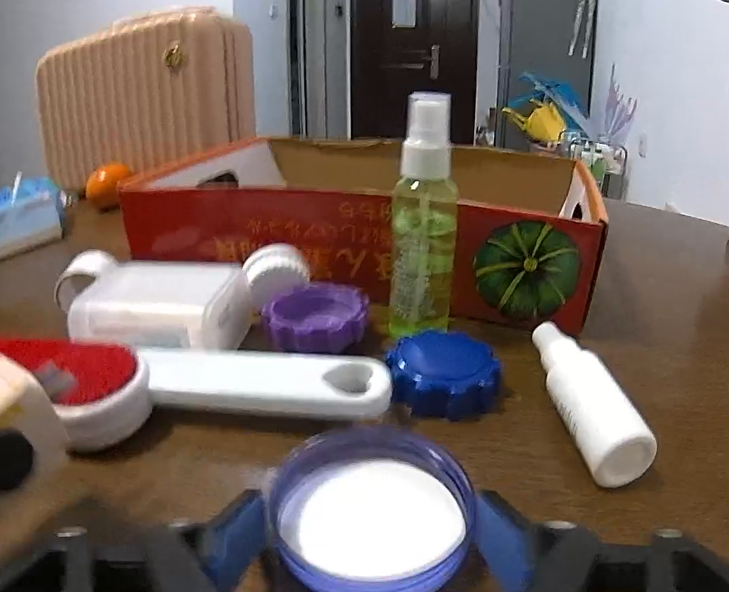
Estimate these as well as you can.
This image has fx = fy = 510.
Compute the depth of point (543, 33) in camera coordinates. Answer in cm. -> 259.1 centimeters
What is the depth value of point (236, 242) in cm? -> 32.8 centimeters
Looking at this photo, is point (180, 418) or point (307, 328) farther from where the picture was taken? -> point (307, 328)
